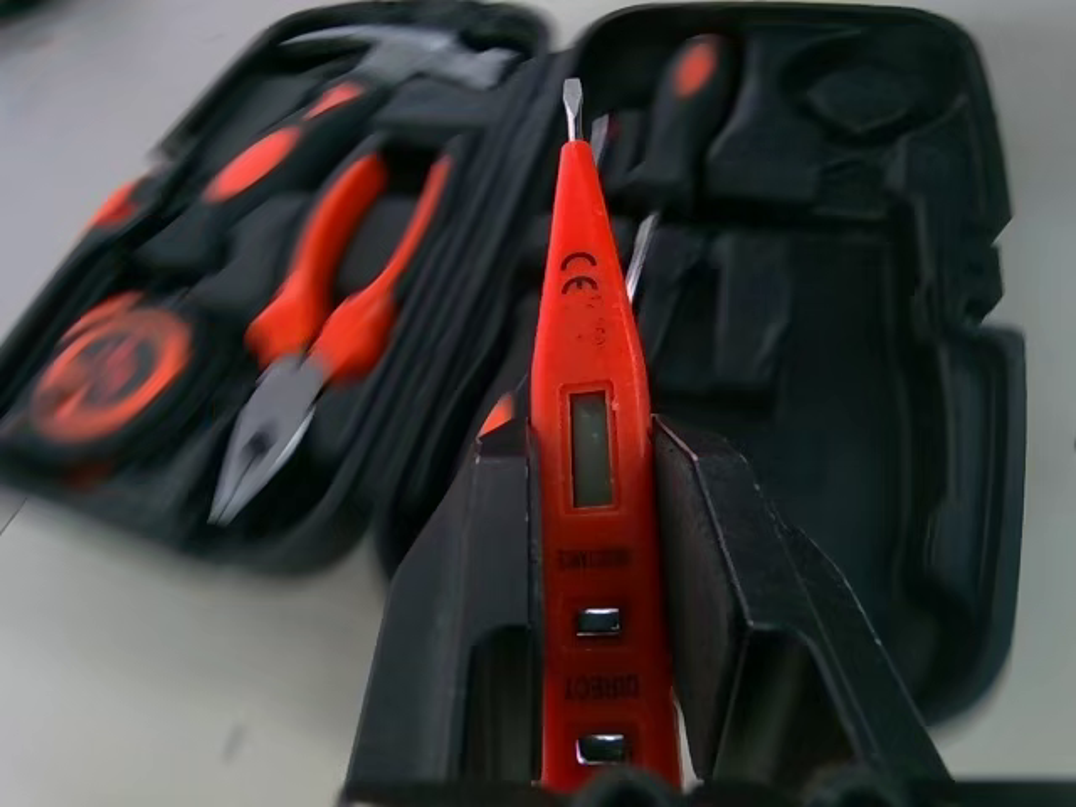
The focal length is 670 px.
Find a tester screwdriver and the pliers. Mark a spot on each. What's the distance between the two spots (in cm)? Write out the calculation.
Tester screwdriver: at (587, 456), depth ≈ 8.7 cm
Pliers: at (305, 360), depth ≈ 19.4 cm
Gap in the image plane ≈ 7.6 cm
Depth gap = 19.4 − 8.7 = 10.7 cm
Total distance = √(gap in the image plane² + depth gap²) = √(7.6² + 10.7²) = 13.1 cm
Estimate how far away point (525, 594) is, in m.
0.060
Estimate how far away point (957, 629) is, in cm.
13.7
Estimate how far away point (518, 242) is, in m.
0.205
